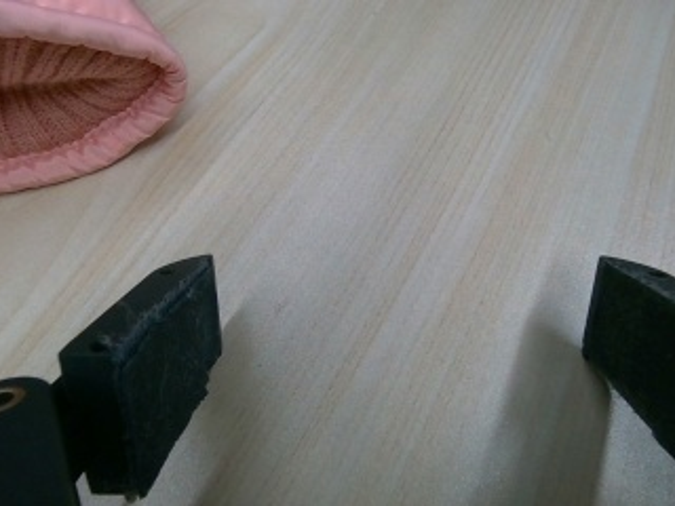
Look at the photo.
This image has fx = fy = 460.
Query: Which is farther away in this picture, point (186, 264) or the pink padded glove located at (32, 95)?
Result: The pink padded glove located at (32, 95).
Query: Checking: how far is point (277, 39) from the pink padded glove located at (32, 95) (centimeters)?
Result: Around 7.4 cm.
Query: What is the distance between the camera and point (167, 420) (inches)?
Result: Around 2.8 in.
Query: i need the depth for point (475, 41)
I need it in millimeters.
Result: Around 149 mm.
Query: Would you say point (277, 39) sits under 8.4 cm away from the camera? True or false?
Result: False.
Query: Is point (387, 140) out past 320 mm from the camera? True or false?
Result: False.
